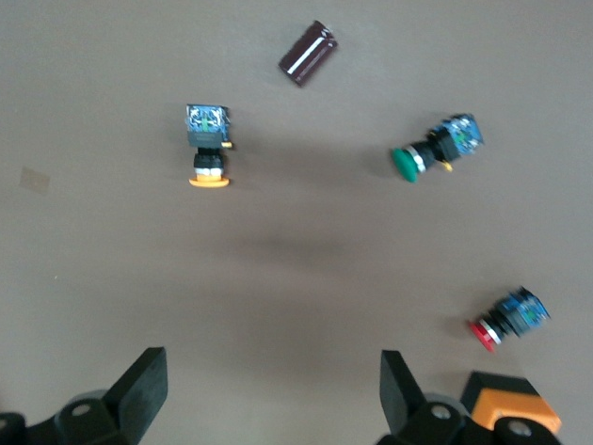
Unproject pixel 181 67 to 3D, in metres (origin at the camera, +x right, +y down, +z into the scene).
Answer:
(-0.112, -0.150, 0.353)

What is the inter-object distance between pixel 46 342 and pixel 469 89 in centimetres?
57.1

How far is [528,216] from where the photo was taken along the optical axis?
39.1 cm

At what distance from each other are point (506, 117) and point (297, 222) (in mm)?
237

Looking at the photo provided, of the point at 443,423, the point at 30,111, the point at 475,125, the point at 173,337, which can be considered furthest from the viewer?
the point at 173,337

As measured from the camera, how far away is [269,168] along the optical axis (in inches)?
15.06

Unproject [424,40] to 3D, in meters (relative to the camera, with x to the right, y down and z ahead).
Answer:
(0.121, -0.171, 0.339)

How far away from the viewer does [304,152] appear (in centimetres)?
37.6

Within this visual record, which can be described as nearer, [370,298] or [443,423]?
[443,423]

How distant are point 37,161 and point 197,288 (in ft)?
0.71

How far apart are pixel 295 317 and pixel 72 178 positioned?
29.2 cm

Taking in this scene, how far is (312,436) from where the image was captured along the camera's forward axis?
0.50 metres

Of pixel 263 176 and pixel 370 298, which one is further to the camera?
pixel 370 298

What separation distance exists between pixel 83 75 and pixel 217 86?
0.13 meters

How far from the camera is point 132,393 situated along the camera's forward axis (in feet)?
0.39

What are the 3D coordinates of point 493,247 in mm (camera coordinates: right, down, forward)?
(221, 29, 403)

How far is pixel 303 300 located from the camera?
0.43 m

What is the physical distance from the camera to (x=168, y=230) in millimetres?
407

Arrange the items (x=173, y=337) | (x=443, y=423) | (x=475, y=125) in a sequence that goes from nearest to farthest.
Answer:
1. (x=443, y=423)
2. (x=475, y=125)
3. (x=173, y=337)

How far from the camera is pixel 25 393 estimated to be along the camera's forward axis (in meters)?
0.48

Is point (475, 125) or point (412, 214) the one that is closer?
point (475, 125)

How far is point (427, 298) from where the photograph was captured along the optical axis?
426mm

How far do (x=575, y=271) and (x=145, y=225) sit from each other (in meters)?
0.49
